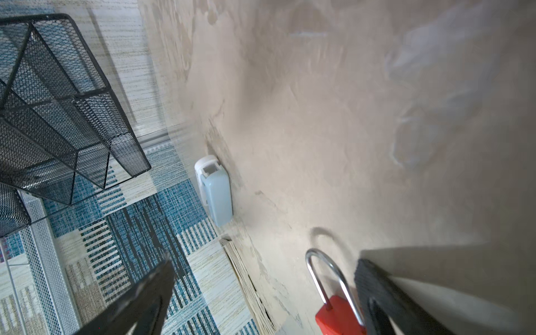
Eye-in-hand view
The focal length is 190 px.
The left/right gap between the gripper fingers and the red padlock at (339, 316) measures 4.6 cm right.
